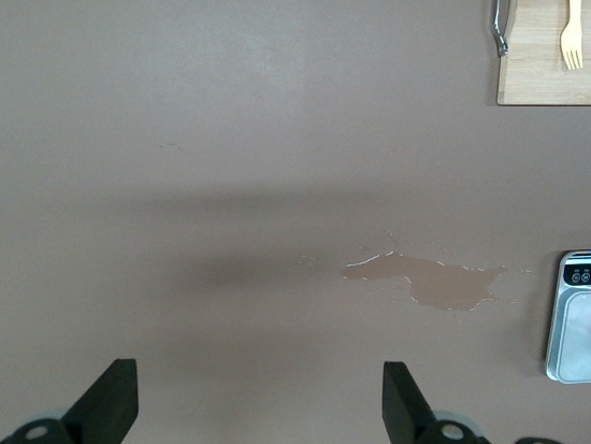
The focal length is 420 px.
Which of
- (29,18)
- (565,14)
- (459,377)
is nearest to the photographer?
(29,18)

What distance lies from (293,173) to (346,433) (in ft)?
1.333

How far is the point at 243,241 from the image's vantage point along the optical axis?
548 millimetres

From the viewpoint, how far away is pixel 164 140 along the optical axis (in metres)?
0.507

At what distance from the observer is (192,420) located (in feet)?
1.993

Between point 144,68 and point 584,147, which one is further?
point 584,147

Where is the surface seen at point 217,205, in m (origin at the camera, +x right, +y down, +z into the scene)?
(-0.100, -0.021, 0.533)

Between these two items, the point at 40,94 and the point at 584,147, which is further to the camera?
the point at 584,147

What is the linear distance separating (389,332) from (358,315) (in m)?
0.055

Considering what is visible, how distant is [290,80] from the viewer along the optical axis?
504 mm

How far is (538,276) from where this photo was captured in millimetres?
605

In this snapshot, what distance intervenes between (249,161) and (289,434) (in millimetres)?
412

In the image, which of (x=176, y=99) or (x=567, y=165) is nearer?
(x=176, y=99)

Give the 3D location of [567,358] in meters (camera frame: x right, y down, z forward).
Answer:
(0.392, 0.197, 0.606)

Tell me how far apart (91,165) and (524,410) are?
72.9cm

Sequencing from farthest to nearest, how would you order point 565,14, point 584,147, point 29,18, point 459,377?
1. point 459,377
2. point 584,147
3. point 565,14
4. point 29,18

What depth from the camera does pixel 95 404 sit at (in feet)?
0.389

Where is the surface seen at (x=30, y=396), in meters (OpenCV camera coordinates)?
(-0.369, 0.242, 0.573)

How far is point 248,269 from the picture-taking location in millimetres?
558

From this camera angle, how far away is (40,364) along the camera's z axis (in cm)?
56.3

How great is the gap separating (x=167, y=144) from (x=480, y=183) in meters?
0.413

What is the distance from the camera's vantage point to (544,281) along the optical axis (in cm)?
60.8

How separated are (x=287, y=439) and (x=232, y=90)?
1.664ft
